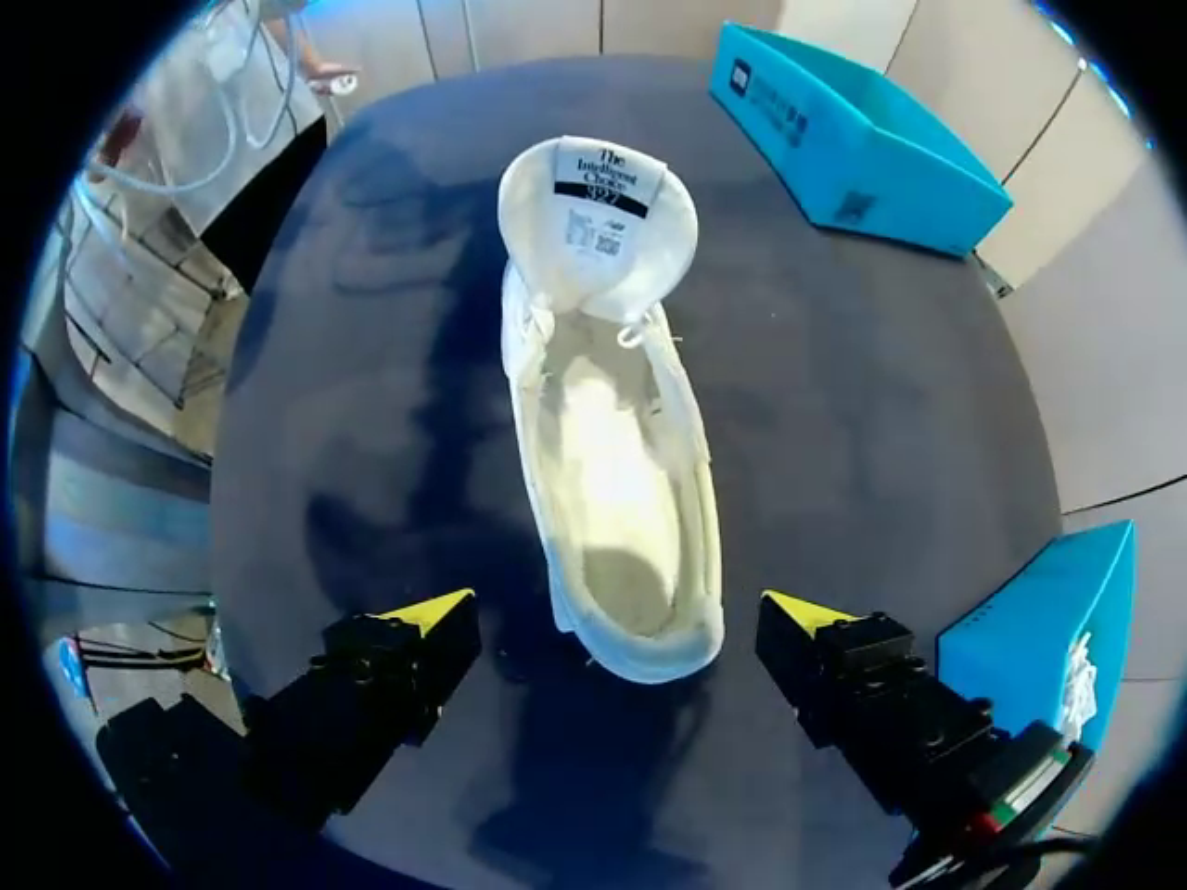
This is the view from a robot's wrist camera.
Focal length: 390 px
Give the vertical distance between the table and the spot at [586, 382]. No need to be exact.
18 mm
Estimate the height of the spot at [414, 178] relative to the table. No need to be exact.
0 mm
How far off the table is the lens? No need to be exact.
241 mm
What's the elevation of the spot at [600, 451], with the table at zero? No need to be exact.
16 mm
